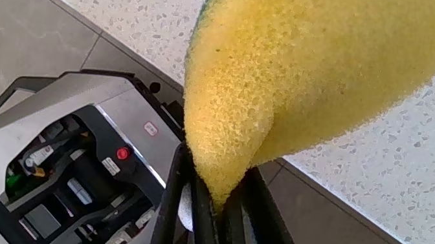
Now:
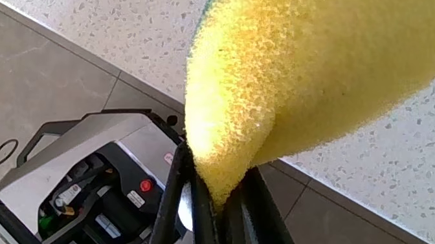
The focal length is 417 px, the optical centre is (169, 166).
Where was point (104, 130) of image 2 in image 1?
[83, 91]
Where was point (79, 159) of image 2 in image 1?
[54, 119]
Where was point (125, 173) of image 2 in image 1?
[102, 138]
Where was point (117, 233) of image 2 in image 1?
[88, 199]
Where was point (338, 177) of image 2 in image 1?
[355, 192]
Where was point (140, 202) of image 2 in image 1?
[115, 170]
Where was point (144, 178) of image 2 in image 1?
[121, 146]
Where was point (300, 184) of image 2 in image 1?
[276, 164]
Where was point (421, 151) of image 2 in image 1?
out of view
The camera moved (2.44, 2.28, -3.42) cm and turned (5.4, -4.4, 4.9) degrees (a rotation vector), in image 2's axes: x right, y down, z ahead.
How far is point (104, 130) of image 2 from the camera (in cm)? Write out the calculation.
Same point in image 1: (83, 91)
Lens distortion: small
Without the rotation = (83, 91) rotated by (-5.4, 4.4, -4.9) degrees = (112, 138)
Parallax in x = 112 - 104 = 8 px, too small to triangulate
Depth ≈ 108.1 cm
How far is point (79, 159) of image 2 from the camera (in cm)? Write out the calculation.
Same point in image 1: (54, 119)
Lens distortion: small
Without the rotation = (54, 119) rotated by (-5.4, 4.4, -4.9) degrees = (86, 167)
Parallax in y = 167 - 159 = 8 px, too small to triangulate
Depth ≈ 112.8 cm
